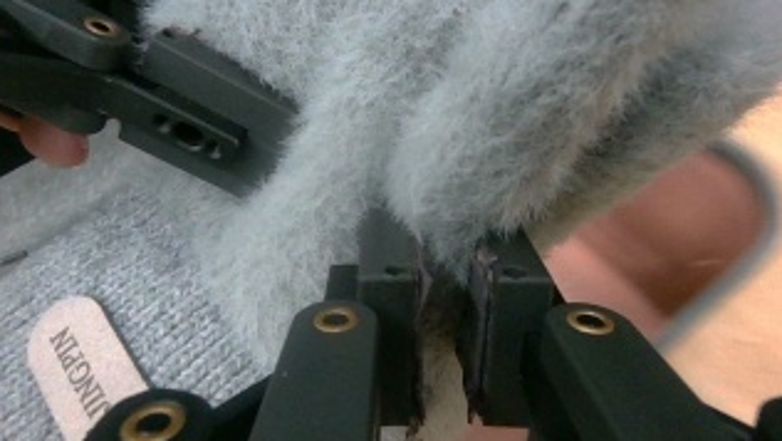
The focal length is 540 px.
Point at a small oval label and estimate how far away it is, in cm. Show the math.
Position in the image: (82, 367)
Endpoints: (42, 390), (123, 342)
Span in the image = sqrt((123 - 42)^2 + (390 - 342)^2) = 94 px
Real span: about 4.7 cm
Distance from the camera = focal length * real span / span in the image = 540 * 4.7 / 94 = 27.0 cm
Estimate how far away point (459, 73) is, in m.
0.084
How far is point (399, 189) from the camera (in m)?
0.090
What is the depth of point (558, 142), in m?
0.081
